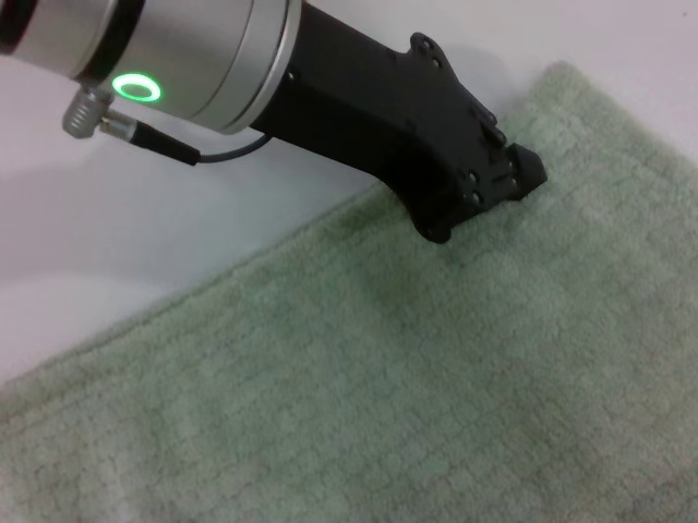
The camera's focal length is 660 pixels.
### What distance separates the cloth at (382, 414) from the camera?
approx. 25.2 cm

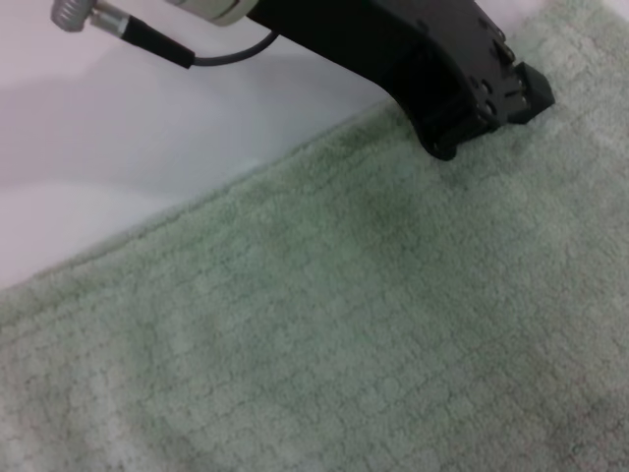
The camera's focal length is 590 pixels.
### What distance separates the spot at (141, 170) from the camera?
approx. 26.2 cm

